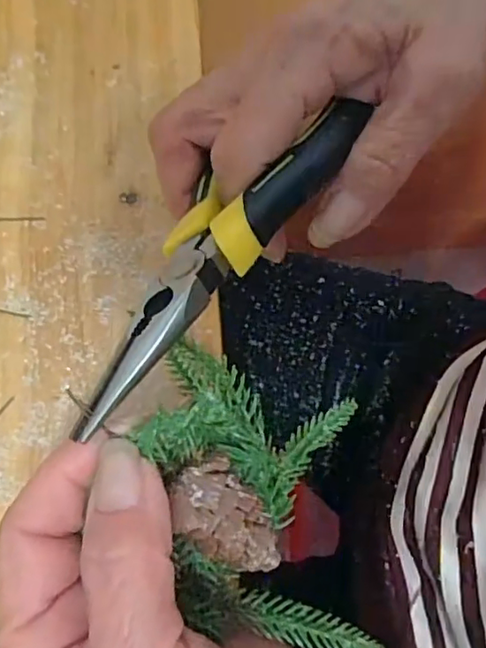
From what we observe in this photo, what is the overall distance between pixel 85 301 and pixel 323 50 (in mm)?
148

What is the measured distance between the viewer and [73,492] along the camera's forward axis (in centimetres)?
14.8

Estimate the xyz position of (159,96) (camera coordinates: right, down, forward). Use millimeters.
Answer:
(-46, -122, 305)

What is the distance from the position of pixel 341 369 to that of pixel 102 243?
0.232m

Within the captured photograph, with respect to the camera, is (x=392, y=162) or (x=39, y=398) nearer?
(x=392, y=162)

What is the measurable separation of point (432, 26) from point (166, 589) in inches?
6.84

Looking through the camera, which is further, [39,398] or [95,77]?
[95,77]

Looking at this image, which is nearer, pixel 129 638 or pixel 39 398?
pixel 129 638

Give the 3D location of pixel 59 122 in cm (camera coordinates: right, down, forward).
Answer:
(-9.8, -10.6, 29.5)

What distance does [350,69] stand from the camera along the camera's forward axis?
181mm

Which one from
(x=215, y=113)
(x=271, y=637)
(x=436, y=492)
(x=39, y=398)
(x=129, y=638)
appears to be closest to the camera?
(x=129, y=638)

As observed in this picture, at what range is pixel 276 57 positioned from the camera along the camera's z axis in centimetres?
17.6

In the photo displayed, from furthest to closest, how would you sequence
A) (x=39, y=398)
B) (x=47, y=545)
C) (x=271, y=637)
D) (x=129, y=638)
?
(x=39, y=398) > (x=271, y=637) > (x=47, y=545) > (x=129, y=638)

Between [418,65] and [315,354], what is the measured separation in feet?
0.950

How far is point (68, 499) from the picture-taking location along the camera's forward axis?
14.8 cm

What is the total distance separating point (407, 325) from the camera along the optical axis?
432mm

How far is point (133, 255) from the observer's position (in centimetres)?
26.9

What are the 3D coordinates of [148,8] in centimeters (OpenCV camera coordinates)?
(-5.6, -18.1, 32.4)

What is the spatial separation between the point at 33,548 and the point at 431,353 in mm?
313

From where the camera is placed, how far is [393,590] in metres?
0.306

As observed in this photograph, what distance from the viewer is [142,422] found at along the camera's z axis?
0.508 ft

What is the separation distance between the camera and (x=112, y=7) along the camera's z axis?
1.057 ft

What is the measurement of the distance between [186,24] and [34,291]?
0.577ft
